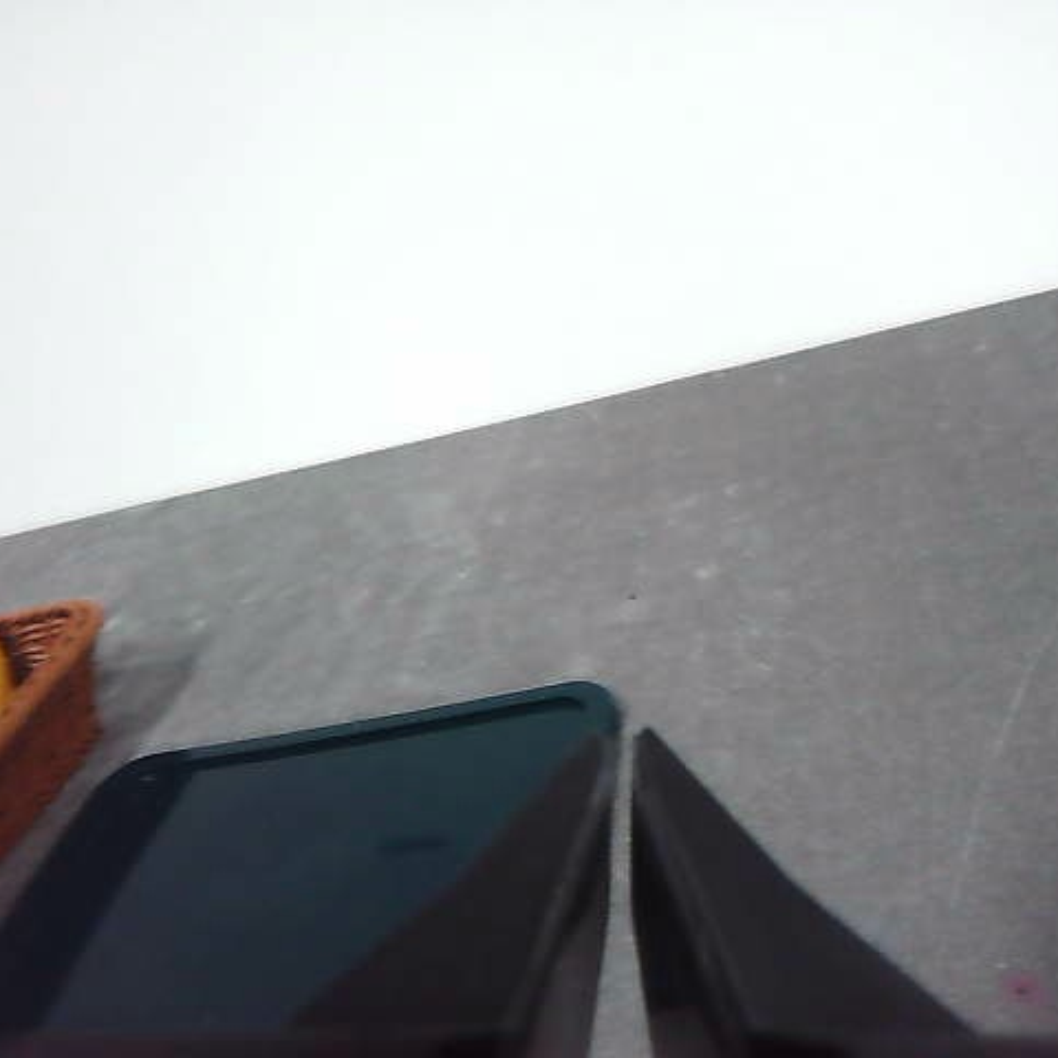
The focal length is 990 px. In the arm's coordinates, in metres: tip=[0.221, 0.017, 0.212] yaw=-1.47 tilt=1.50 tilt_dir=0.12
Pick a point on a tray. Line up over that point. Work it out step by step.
Tray: pixel (311, 869)
Going straight down, the gripper lands: below the image
Offset right in the image: about -0.187 m
Offset up in the image: about 0.209 m
Image right, in the arm's axes = (cos(yaw), sin(yaw)) = (cos(-1.47), sin(-1.47)) = (0.101, -0.995)
Image up, in the arm's axes = (-sin(yaw), cos(yaw)) = (0.995, 0.101)
Move = offset right * image right + offset up * image up = -0.187 * (0.101, -0.995) + 0.209 * (0.995, 0.101) = (0.189, 0.207) m
Goal = tip + move = (0.221, 0.017) + (0.189, 0.207) = (0.410, 0.224) m
Length of the move = sqrt(0.189^2 + 0.207^2) = 0.280 m
Lined up already (within 0.02 m)? 0.280 >= 0.02, so no
